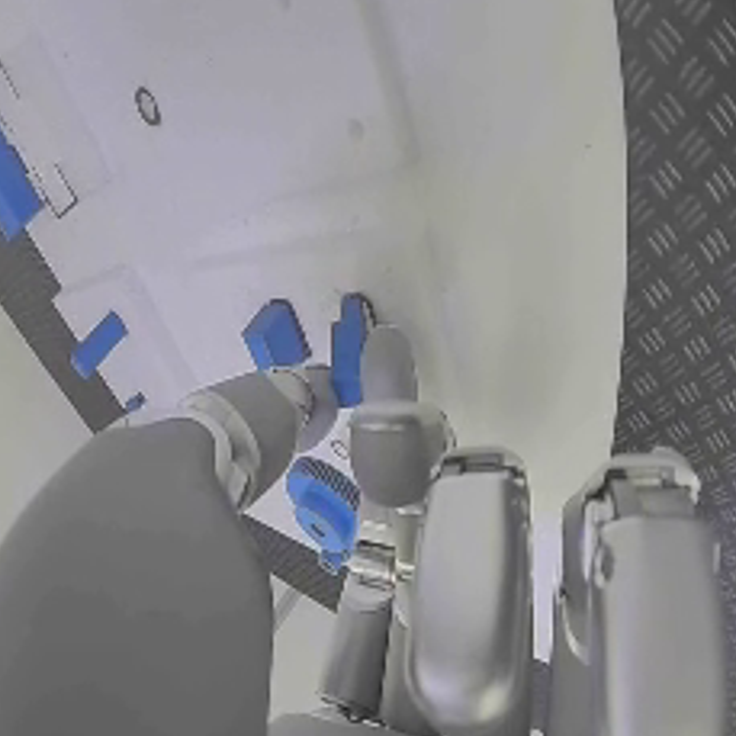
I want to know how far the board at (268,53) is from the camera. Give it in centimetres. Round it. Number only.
10
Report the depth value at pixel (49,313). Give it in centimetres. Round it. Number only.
37
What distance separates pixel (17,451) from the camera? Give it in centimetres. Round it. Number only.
107
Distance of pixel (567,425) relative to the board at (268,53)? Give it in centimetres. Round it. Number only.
12
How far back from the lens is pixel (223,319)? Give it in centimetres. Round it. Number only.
20
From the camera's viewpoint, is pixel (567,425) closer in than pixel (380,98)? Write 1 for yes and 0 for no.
0
